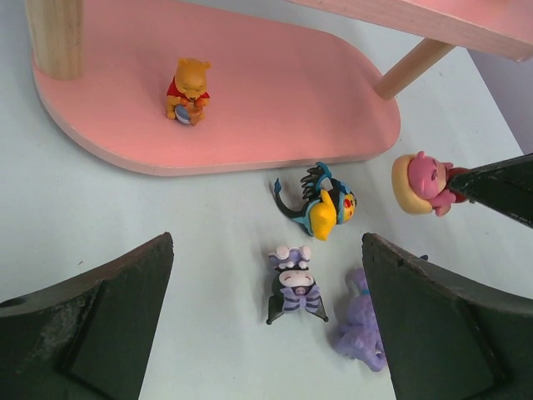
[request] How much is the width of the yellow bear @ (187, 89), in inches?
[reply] It measures about 1.2 in.
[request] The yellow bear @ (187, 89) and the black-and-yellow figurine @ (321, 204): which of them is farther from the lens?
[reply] That's the black-and-yellow figurine.
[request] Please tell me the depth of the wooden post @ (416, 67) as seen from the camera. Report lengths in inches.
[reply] Looks like 14.7 in.
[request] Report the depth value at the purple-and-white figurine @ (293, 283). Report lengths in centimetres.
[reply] 25.5 cm, roughly.
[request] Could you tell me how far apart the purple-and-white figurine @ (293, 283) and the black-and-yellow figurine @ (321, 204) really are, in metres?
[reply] It's about 0.079 m.
